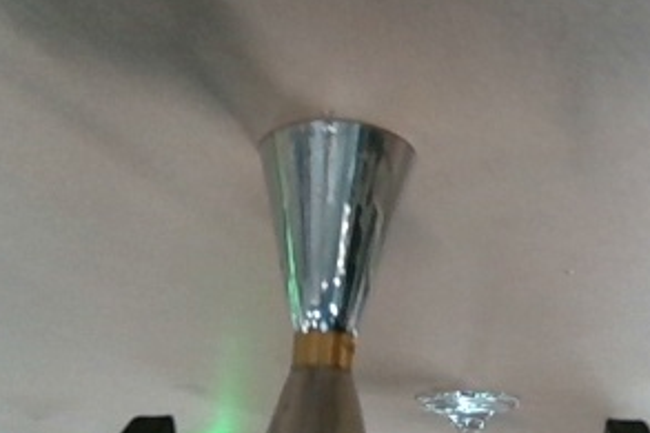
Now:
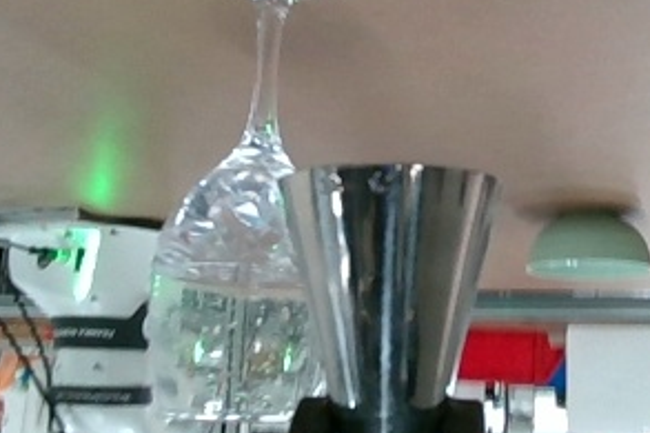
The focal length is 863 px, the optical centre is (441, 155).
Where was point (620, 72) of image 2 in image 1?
out of view
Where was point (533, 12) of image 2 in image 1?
[637, 415]
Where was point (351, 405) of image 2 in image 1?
moved
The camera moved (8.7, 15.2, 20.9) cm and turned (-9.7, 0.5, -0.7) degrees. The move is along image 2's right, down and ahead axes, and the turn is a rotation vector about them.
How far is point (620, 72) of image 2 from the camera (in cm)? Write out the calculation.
Match in image 1: out of view, so can't triangulate
Depth: about 50.5 cm
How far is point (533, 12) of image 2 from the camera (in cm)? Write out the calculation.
Match in image 1: (637, 415)
Lens distortion: small
Without the rotation = (637, 415) rotated by (9.7, -0.5, 0.7) degrees = (620, 264)
Parallax in y = 264 - 12 = 252 px
Pixels from centre = 264 - 155 = 109 px
Depth = (focal length * move down - pixels from centre * move ahead) / parallax = (863 * 15.2 - 109 * 20.9) / 252 = (13117.6 - 2278.1) / 252 = 10839.5 / 252 = 43.0 cm
